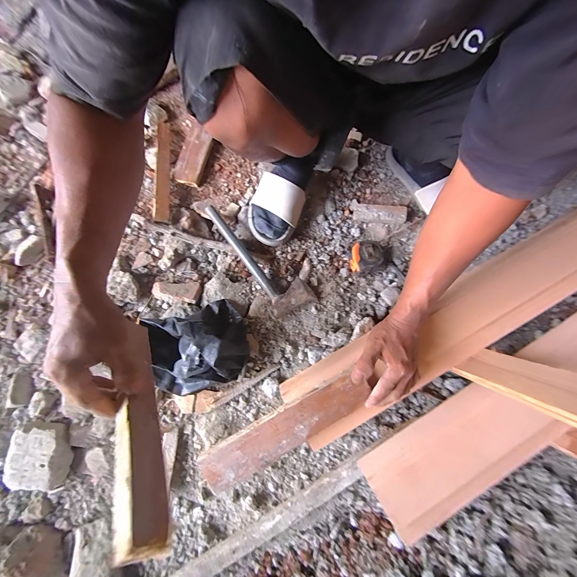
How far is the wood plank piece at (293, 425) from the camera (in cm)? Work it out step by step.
Edge pixels: (204, 478), (360, 385)
True size across the view ≈ 26.7 cm
Apparent size = √((360 − 204)² + (478 − 385)²) = 182 px
Focal length ≈ 260 px
Distance = focal length × true size / apparent size = 260 × 26.7 / 182 = 38.1 cm
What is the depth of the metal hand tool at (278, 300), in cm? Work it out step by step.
Edge pixels: (209, 205), (283, 315)
True size across the view ≈ 27.1 cm
Apparent size = √((283 − 209)² + (315 − 205)²) = 133 px
Distance = focal length × true size / apparent size = 260 × 27.1 / 133 = 53.0 cm
